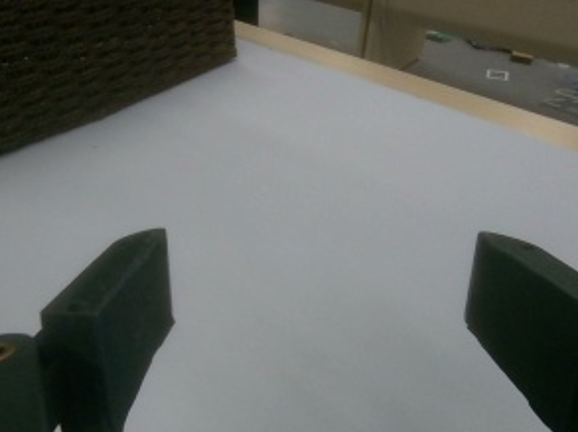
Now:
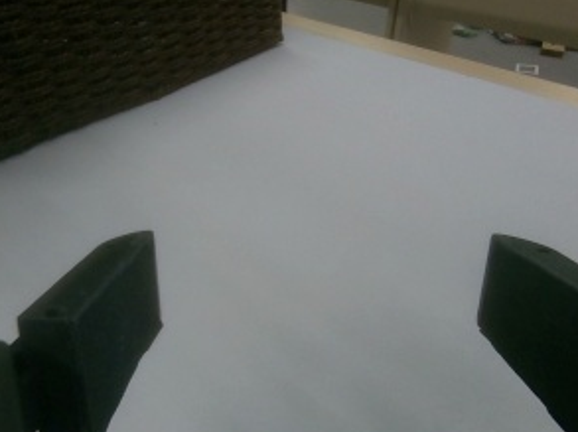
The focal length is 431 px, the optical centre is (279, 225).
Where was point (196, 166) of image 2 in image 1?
[130, 196]
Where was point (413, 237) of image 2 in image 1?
[342, 277]
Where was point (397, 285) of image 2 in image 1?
[320, 330]
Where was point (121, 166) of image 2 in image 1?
[52, 195]
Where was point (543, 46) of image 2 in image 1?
[513, 53]
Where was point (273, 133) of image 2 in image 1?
[214, 159]
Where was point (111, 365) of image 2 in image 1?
on the gripper
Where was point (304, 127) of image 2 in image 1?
[247, 152]
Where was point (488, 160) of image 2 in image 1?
[427, 191]
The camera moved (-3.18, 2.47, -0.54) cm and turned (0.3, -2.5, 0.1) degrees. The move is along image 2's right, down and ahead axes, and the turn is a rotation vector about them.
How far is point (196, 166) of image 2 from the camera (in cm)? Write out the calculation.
Same point in image 1: (130, 196)
Lens distortion: small
Without the rotation = (130, 196) rotated by (-0.3, 2.5, -0.1) degrees = (151, 199)
Shift in x = 151 - 196 = -45 px
Pixels from centre = 151 - 279 = -128 px
Depth = (focal length × move right - pixels from centre × move ahead) / shift = (431 × (-3.18) - (-128) × (-0.54)) / (-45) = (-1370.58 - 69.12) / (-45) = -1439.7 / (-45) = 32.0 cm
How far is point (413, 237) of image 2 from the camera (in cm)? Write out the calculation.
Same point in image 1: (342, 277)
Lens distortion: small
Without the rotation = (342, 277) rotated by (-0.3, 2.5, -0.1) degrees = (361, 280)
Shift in x = 361 - 413 = -52 px
Pixels from centre = 361 - 279 = 82 px
Depth = (focal length × move right - pixels from centre × move ahead) / shift = (431 × (-3.18) - 82 × (-0.54)) / (-52) = (-1370.58 - (-44.28)) / (-52) = -1326.3 / (-52) = 25.5 cm
